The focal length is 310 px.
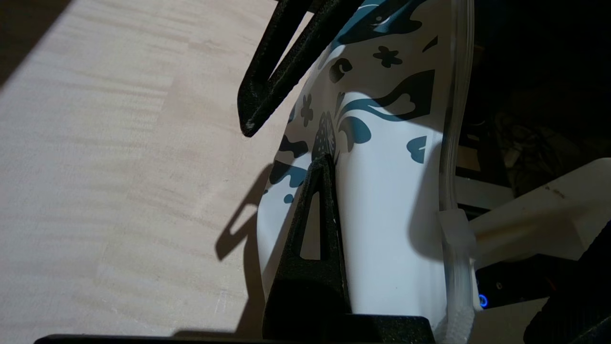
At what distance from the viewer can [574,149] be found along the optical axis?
1.375 meters

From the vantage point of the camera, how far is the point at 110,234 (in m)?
0.154

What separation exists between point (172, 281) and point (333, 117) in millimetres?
113

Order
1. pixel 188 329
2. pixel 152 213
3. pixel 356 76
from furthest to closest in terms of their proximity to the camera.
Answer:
pixel 152 213, pixel 188 329, pixel 356 76

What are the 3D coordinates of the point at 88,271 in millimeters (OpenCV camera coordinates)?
(-103, 45, 143)

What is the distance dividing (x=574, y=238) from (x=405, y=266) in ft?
0.949

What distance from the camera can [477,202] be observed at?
0.479 metres

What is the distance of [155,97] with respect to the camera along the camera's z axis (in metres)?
0.200

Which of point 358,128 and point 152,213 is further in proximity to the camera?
point 152,213

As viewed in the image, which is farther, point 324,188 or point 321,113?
point 321,113

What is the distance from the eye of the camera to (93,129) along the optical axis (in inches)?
6.97

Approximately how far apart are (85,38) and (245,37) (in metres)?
0.111

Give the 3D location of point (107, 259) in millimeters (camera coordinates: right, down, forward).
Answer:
(-97, 41, 148)

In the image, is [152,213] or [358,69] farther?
[152,213]

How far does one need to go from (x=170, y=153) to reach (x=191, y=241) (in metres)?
0.056

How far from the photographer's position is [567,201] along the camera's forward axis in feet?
0.904

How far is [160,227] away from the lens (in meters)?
0.163

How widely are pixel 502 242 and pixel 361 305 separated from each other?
0.345 metres

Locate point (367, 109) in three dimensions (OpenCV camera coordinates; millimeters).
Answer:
(20, -22, 103)

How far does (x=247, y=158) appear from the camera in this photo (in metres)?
0.200

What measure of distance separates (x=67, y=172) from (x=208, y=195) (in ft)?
0.238

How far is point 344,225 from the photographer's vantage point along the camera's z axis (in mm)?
83

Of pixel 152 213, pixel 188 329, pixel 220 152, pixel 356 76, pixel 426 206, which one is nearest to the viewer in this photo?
pixel 426 206
